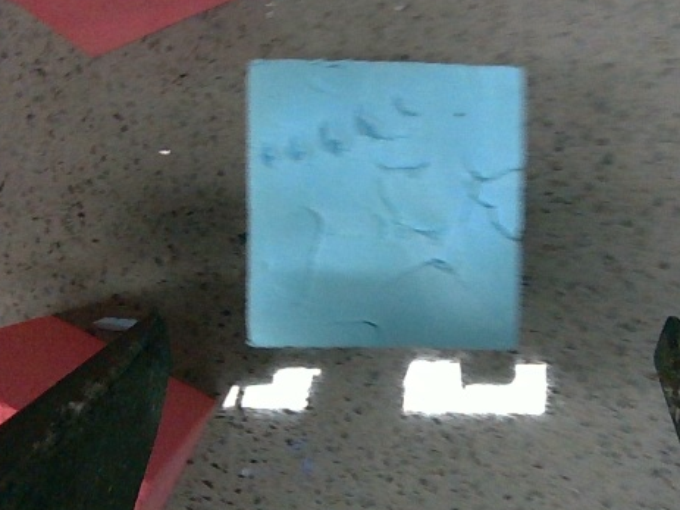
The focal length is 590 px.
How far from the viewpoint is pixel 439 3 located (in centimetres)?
17.7

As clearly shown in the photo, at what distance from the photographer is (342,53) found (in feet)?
0.583

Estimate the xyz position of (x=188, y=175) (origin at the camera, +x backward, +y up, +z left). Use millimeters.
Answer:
(-179, 24, 46)

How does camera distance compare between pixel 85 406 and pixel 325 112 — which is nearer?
pixel 85 406

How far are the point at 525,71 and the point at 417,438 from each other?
4.62 inches

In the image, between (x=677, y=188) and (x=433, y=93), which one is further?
(x=677, y=188)

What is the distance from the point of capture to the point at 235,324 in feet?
0.586

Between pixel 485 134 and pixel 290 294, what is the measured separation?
52mm

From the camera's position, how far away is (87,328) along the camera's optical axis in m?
0.179

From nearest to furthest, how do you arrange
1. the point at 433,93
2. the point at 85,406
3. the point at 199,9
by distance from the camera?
the point at 85,406, the point at 433,93, the point at 199,9

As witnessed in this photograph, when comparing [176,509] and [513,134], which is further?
[176,509]

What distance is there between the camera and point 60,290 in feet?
0.587

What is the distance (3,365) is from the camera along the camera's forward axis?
0.440ft

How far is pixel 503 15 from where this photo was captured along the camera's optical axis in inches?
6.99

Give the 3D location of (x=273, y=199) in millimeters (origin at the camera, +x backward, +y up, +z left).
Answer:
(-120, 11, 13)

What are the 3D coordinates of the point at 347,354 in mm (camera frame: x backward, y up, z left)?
(-178, -30, -2)

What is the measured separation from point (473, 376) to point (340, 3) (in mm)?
121

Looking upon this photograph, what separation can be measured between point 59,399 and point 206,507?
11.7 cm

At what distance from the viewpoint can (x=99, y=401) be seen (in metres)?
0.078

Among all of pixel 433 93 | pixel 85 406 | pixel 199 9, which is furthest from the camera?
pixel 199 9

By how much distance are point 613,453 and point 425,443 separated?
0.190ft

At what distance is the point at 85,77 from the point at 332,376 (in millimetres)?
118

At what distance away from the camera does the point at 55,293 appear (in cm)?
17.9
